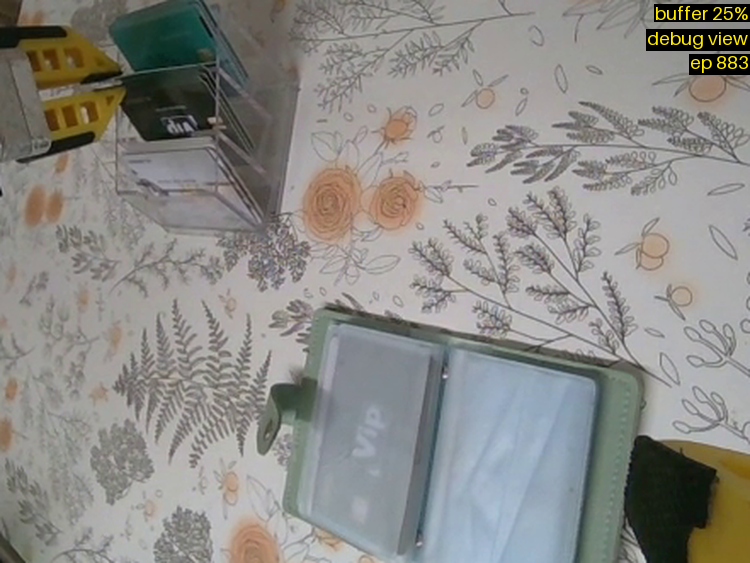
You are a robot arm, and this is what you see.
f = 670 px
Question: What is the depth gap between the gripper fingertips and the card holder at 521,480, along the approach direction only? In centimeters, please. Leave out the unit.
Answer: 11.7

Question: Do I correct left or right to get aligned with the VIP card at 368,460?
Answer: right

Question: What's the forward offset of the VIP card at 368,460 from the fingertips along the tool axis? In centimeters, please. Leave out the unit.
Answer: 15.7

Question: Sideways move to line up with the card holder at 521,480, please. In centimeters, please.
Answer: right: 8.6

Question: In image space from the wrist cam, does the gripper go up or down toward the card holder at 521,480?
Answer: down

